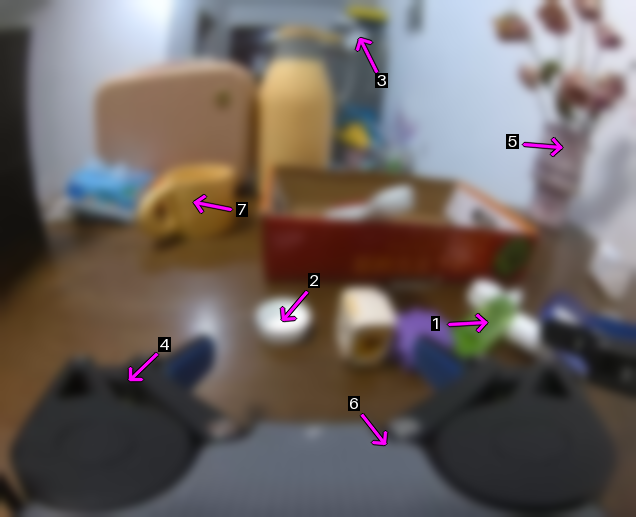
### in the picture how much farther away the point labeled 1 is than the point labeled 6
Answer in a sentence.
Measured from the camera, the point labeled 1 sits behind the point labeled 6 by 17 cm.

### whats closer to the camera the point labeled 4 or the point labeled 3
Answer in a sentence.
The point labeled 4 and the point labeled 3 differ in depth, and the closer of them is the point labeled 4.

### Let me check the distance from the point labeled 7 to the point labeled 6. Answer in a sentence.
Measured in 3D, the distance from the point labeled 7 to the point labeled 6 is 36 cm.

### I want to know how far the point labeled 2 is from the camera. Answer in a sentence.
From the lens, the point labeled 2 is about 24 cm away.

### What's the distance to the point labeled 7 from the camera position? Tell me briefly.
The depth of the point labeled 7 is 36 cm.

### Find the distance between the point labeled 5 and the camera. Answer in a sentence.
In this image, the depth of the point labeled 5 is roughly 50 cm.

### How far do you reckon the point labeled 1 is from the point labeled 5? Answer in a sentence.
The point labeled 1 and the point labeled 5 sit about 57 cm from each other.

